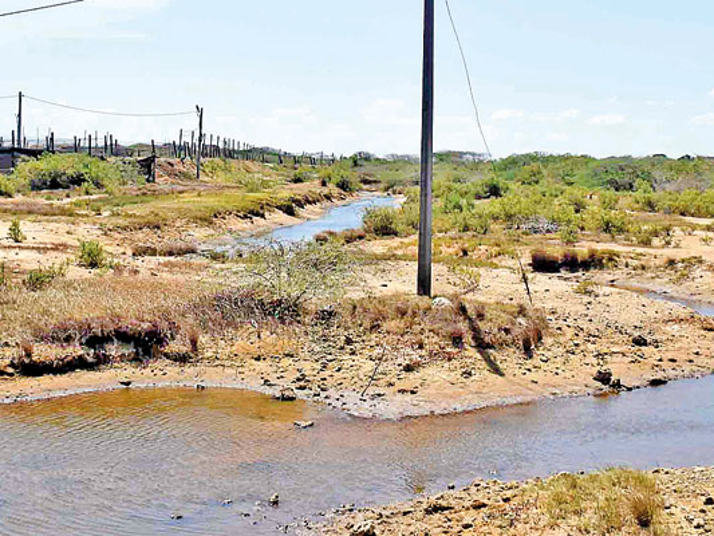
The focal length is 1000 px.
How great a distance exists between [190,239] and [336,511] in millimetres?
27764

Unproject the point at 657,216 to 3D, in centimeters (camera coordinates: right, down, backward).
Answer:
(1212, -209, -4109)

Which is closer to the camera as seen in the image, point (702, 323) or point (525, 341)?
point (525, 341)

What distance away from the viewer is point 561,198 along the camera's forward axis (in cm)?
4592

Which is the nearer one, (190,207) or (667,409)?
(667,409)

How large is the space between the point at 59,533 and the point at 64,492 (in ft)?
3.15

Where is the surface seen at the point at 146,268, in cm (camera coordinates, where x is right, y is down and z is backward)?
(-458, 1, -2153)

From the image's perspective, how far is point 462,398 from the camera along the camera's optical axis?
12.3 meters

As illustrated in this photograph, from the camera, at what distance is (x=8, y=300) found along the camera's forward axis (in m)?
15.1

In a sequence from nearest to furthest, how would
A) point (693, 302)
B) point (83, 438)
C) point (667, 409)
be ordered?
point (83, 438)
point (667, 409)
point (693, 302)

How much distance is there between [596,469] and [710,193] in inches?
1589

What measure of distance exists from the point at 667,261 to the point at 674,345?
34.0ft

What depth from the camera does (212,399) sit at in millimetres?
12084

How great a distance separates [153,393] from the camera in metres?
12.3

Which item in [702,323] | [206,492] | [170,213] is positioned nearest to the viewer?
[206,492]

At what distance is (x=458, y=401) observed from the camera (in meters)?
12.2

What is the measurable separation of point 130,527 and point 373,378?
5252 millimetres

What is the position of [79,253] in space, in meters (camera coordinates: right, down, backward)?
(-6.73, -0.34, -23.92)

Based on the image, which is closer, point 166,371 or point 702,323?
point 166,371

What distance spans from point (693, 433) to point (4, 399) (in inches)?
311

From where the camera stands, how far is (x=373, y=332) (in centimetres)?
1476

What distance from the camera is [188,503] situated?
27.8ft

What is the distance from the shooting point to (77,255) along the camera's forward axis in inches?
952
